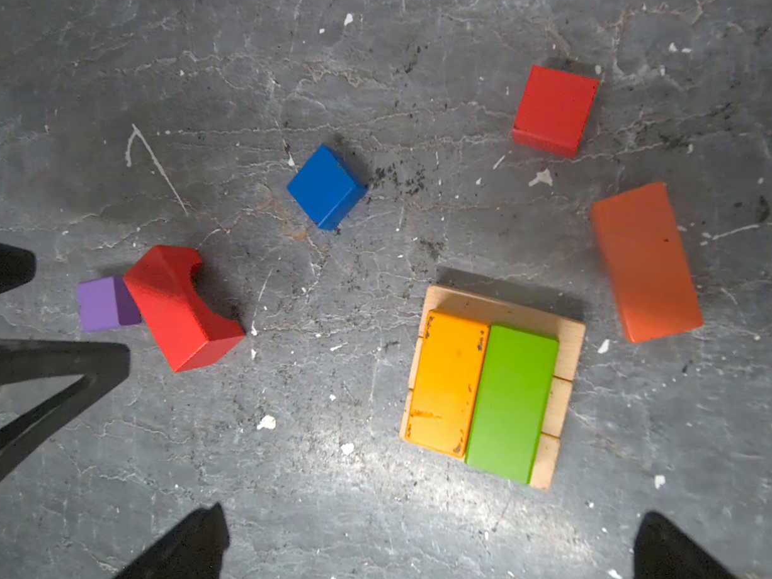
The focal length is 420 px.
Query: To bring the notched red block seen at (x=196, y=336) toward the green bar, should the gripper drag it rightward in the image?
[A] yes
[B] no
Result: A
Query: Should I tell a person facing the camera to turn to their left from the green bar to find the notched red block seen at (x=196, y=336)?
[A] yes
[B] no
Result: B
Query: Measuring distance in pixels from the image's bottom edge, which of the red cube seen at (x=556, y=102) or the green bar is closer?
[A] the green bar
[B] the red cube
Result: A
